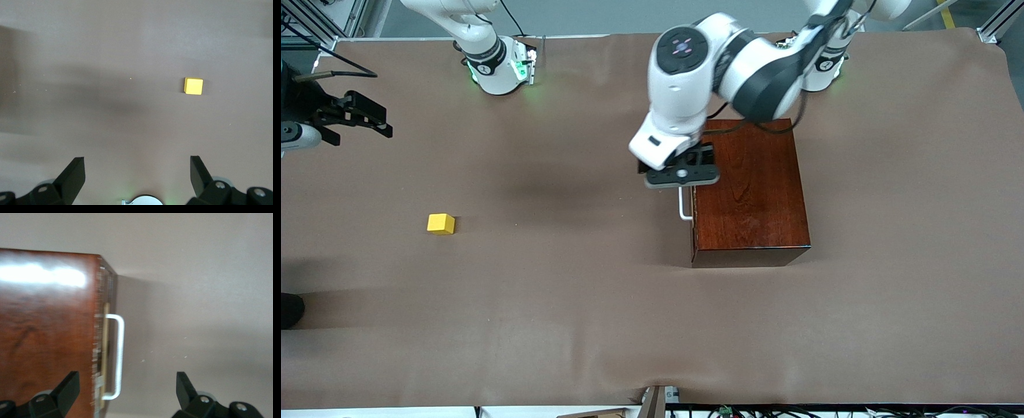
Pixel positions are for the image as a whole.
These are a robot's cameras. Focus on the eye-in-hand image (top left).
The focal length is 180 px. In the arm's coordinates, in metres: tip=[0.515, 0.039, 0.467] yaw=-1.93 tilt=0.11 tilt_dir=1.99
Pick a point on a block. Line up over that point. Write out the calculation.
Block: pixel (193, 85)
Going straight down, the gripper lands at: (155, 84)
Offset right in the image ≈ 0.123 m
Offset up in the image ≈ 0.005 m
Image right, in the arm's axes = (cos(yaw), sin(yaw)) = (cos(-1.93), sin(-1.93)) = (-0.352, -0.936)
Image up, in the arm's axes = (-sin(yaw), cos(yaw)) = (0.936, -0.352)
Move = offset right · image right + offset up · image up = 0.123 · (-0.352, -0.936) + 0.005 · (0.936, -0.352) = (-0.039, -0.117) m
Target = tip + move = (0.515, 0.039) + (-0.039, -0.117) = (0.476, -0.078) m
Length of the move = √((-0.039)² + (-0.117)²) = 0.123 m
Lined up already (within 0.02 m)? 0.123 ≥ 0.02, so no
